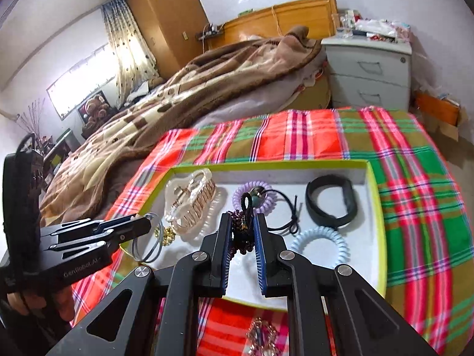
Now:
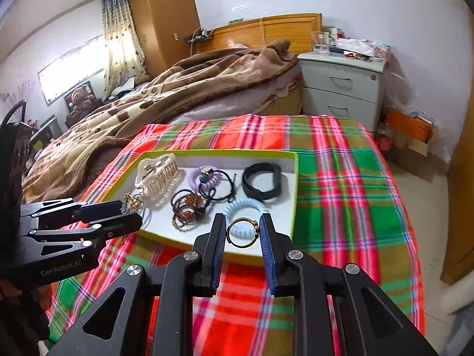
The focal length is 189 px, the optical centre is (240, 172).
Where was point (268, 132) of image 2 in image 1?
[319, 131]
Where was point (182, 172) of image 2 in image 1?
[221, 190]
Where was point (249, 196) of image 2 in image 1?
[320, 223]
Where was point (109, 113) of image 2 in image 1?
[125, 120]
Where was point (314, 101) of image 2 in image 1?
[343, 90]
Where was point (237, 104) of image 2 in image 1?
[266, 98]
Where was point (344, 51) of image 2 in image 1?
[367, 33]
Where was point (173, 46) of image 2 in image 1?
[184, 45]
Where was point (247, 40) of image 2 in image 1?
[261, 30]
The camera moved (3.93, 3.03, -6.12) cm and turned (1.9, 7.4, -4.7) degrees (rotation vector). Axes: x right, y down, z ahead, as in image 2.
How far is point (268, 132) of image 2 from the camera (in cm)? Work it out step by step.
In image 1: (319, 131)
Lens distortion: too large to triangulate
Depth: about 34.7 cm
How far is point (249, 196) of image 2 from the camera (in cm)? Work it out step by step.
In image 1: (320, 223)
Lens distortion: too large to triangulate
Depth: about 23.6 cm
